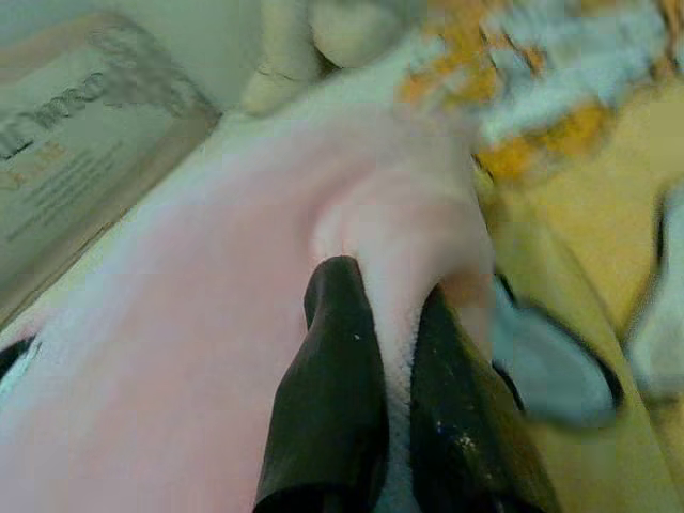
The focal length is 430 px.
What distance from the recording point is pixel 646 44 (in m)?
0.471

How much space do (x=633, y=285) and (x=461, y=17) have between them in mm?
836

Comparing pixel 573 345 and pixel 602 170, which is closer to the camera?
pixel 573 345

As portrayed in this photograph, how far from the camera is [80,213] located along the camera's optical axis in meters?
1.058

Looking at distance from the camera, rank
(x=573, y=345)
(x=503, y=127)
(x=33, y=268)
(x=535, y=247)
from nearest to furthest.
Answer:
(x=573, y=345)
(x=535, y=247)
(x=503, y=127)
(x=33, y=268)

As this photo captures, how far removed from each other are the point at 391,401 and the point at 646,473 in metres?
0.179

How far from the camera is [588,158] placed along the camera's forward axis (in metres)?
0.372

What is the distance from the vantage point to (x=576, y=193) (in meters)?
0.343

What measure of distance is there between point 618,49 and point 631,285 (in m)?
0.370

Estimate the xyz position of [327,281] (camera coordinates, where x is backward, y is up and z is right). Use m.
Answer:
(-0.077, -0.005, -0.002)

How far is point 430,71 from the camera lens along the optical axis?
2.472 feet

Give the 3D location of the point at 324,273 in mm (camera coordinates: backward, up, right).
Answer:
(-80, -3, -3)

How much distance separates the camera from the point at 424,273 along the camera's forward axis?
0.077m

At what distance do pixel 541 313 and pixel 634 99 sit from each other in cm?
29.3

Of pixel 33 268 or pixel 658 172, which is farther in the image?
pixel 33 268

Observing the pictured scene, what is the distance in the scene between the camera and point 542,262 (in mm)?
274

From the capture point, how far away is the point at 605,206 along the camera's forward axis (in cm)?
31.8

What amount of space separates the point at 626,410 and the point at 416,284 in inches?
6.97

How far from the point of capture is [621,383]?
203 millimetres

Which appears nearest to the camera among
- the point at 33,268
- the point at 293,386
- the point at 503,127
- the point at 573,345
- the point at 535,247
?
the point at 293,386

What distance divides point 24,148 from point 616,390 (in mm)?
1220

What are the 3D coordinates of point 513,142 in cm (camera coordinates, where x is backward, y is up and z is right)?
(-44.7, 11.5, 17.6)
